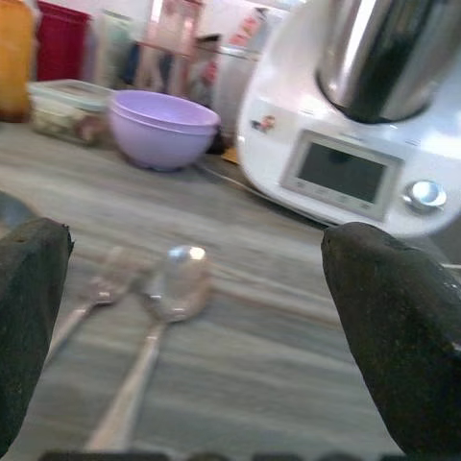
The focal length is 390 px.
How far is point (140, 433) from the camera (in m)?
0.17
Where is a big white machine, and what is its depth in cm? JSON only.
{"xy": [357, 116], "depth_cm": 47.1}
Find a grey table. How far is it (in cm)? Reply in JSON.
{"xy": [270, 383], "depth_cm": 21.5}
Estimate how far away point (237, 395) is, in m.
0.20
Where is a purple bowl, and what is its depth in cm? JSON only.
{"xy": [159, 131], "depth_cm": 45.5}
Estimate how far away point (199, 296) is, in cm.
25.6
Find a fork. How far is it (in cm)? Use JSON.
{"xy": [90, 298], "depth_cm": 24.0}
